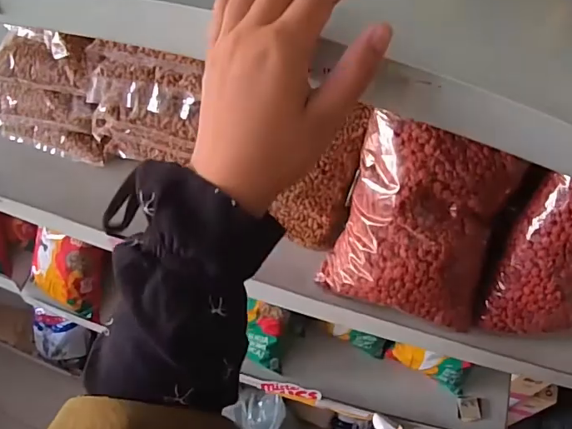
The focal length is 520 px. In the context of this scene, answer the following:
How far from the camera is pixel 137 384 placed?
268mm

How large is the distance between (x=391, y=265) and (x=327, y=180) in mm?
112

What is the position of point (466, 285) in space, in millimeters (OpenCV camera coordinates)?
(181, 70, 494)

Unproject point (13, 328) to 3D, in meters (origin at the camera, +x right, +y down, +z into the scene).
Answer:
(-0.761, 0.287, 1.255)

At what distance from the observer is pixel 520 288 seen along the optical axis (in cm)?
47.7

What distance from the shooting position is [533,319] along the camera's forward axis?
1.596 ft

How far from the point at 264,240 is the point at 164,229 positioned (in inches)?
2.26

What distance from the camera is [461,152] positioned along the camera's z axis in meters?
0.442

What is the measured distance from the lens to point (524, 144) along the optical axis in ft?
0.943

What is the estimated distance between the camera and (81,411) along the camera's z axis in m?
0.271

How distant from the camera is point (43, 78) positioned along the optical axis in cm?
51.8

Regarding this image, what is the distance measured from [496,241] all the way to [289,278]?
0.713 feet

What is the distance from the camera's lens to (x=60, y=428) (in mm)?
269

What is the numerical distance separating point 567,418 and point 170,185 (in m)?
1.354

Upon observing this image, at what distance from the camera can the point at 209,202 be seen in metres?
0.249

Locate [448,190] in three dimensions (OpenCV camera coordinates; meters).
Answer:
(0.146, -0.023, 0.451)
